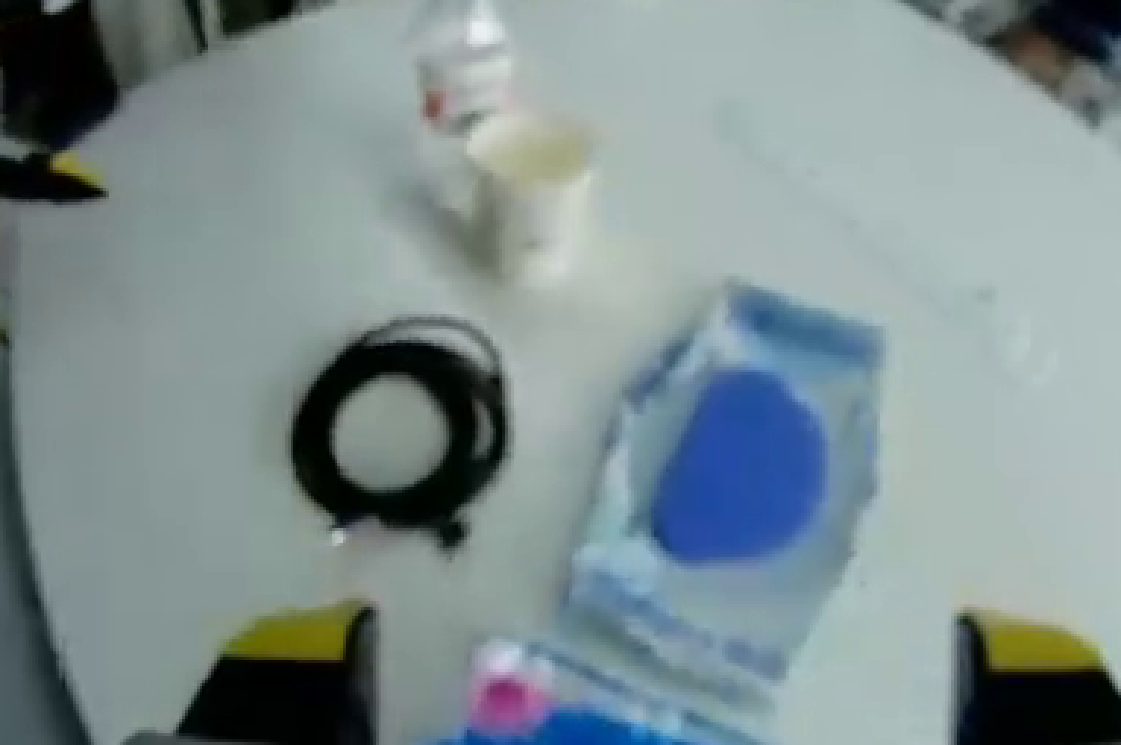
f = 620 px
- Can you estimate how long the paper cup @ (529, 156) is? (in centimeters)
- 9.9cm
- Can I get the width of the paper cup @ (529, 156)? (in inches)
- 2.4in
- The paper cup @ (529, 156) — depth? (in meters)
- 0.314m
